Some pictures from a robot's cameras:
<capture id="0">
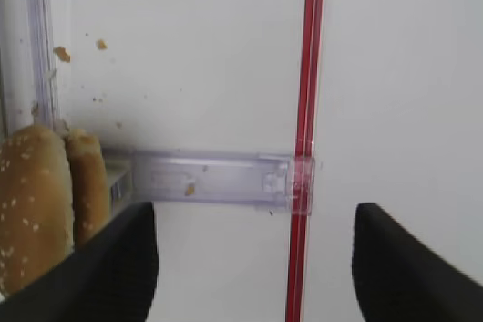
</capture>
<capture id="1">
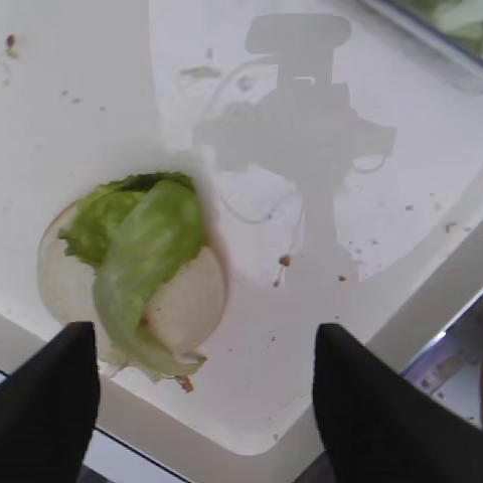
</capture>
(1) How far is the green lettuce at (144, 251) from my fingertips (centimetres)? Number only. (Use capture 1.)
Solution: 9.3
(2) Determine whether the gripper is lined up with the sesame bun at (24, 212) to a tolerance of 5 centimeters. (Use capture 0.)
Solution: no
